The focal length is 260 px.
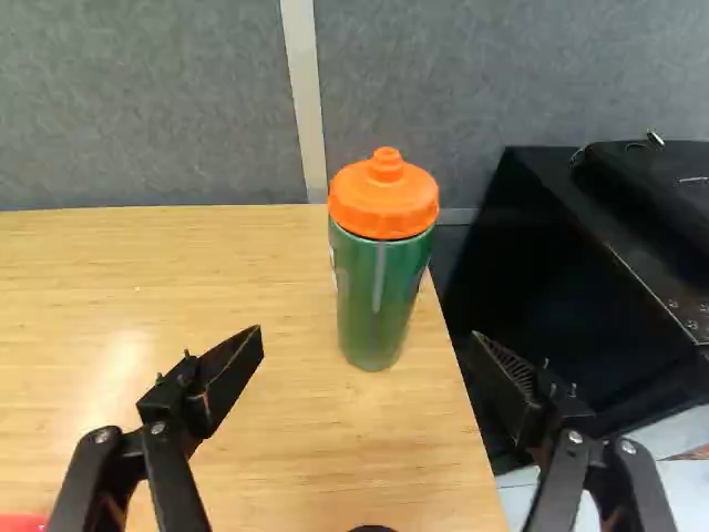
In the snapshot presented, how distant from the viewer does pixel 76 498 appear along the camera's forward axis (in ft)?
0.25

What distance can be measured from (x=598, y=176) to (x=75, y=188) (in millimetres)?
900

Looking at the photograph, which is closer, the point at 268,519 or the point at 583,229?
the point at 268,519

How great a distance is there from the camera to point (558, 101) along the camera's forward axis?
436mm

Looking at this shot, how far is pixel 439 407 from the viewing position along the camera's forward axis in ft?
0.88

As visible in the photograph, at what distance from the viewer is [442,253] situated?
0.69 metres

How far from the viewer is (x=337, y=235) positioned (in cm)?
16.7

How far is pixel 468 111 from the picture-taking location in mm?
442

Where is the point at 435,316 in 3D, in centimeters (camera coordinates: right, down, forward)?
(9.4, 5.2, 34.7)

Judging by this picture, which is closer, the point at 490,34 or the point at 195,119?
the point at 490,34

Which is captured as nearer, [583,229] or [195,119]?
[583,229]

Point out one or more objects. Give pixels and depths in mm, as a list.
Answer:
- smooth green bottle [374,299]: 196 mm
- table [288,444]: 242 mm
- plastic-looking cap [383,202]: 148 mm

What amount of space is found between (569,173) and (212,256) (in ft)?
1.92

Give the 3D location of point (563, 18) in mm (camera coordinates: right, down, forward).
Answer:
(282, -366, 355)

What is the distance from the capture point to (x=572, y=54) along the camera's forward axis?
38.7 cm

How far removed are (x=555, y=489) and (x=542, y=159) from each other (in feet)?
1.71

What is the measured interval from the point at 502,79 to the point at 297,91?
1.060 feet

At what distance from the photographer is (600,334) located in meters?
0.30
